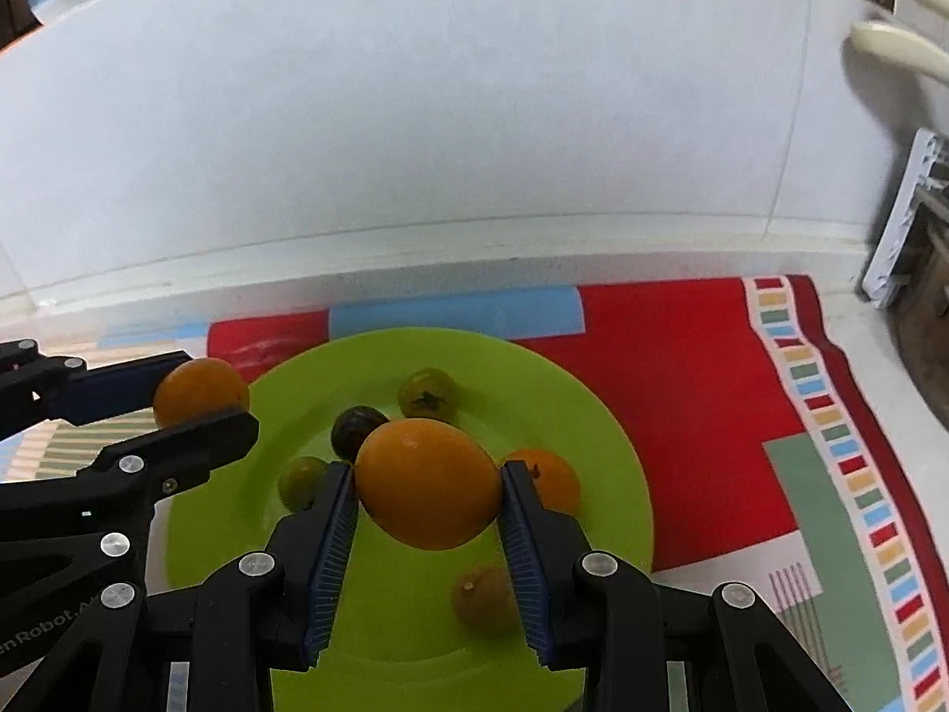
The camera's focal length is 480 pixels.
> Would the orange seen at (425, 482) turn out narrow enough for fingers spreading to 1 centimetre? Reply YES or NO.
NO
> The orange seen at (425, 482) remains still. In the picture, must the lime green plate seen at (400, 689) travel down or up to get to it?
up
